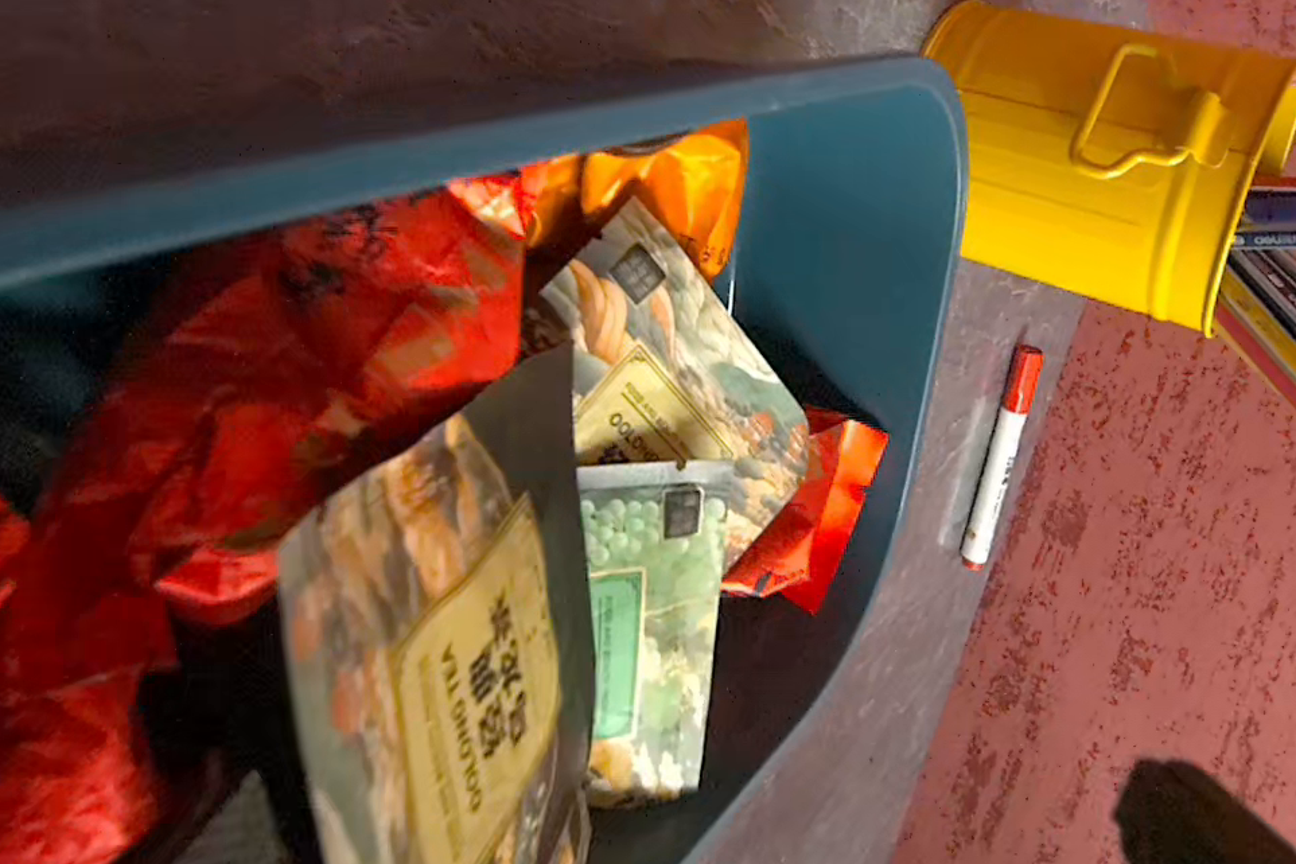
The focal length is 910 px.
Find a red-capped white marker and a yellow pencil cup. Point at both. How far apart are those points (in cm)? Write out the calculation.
Red-capped white marker: at (1027, 354), depth ≈ 55.2 cm
Yellow pencil cup: at (1127, 129), depth ≈ 28.2 cm
Difference across the image ≈ 10.4 cm
Depth difference = 55.2 - 28.2 = 27.0 cm
Total distance = sqrt(difference across the image^2 + depth difference^2) = sqrt(10.4^2 + 27.0^2) = 28.9 cm
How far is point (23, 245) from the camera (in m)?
0.066
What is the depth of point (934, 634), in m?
0.609
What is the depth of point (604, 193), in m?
0.181
